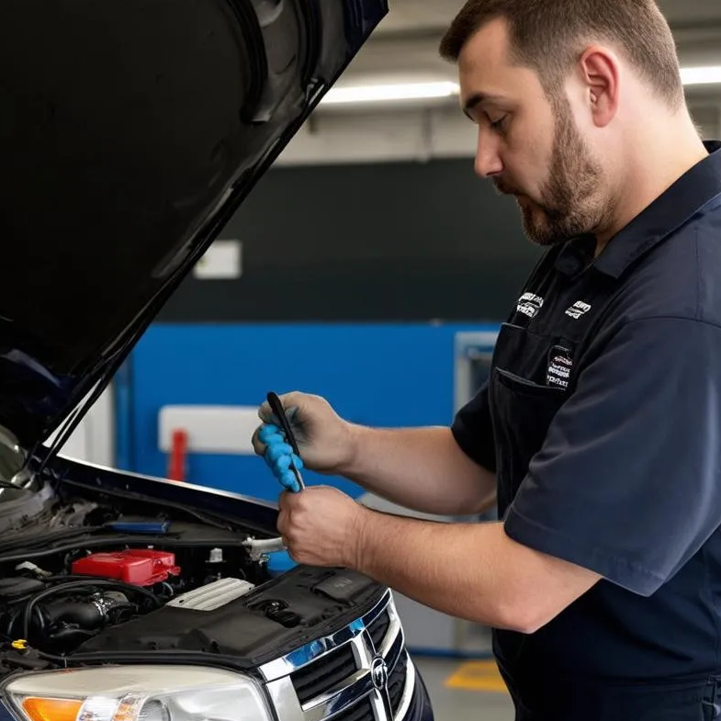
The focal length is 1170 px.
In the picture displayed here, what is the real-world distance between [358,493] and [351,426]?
3.71 meters

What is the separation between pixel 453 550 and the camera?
1.45m

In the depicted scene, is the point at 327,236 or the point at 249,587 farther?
the point at 327,236

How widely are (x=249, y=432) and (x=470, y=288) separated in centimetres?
242

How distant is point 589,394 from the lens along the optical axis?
1.39 metres

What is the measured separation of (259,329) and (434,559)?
184 inches

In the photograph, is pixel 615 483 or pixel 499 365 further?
pixel 499 365

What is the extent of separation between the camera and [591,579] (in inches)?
54.6

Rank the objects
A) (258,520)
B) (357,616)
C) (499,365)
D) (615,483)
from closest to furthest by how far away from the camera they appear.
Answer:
(615,483) < (499,365) < (357,616) < (258,520)

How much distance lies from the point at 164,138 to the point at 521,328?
0.96m

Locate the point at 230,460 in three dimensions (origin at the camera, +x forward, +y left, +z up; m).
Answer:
(6.36, 0.71, -0.55)

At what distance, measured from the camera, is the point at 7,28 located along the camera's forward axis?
1988mm

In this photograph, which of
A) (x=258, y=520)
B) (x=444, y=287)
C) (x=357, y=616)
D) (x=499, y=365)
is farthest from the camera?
(x=444, y=287)

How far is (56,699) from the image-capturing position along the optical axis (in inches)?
68.0

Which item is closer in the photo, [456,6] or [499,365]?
[499,365]

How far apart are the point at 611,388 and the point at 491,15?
0.52 m

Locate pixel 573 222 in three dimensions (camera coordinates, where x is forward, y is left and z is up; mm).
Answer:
(1573, -284, 184)

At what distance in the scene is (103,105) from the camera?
2.24m

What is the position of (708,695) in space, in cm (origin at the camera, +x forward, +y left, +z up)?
(147, -44, -42)

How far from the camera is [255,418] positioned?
19.4ft

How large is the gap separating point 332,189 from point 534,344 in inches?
291

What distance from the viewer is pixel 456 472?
2071mm

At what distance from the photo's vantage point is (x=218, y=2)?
213 cm
